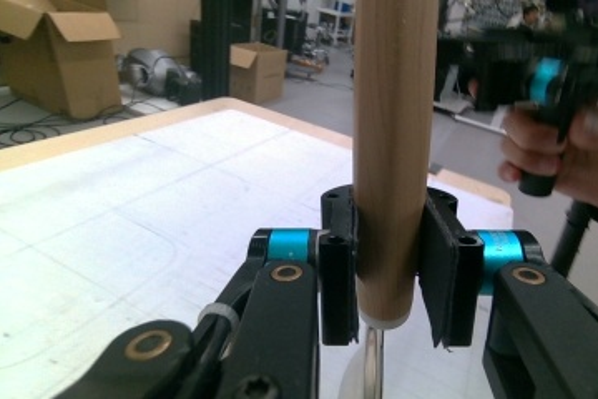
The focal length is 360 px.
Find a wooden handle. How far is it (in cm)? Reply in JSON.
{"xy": [396, 22], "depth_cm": 7.8}
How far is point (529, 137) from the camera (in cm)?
23.5
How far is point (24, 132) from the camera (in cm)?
168.2
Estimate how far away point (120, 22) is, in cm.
236.5
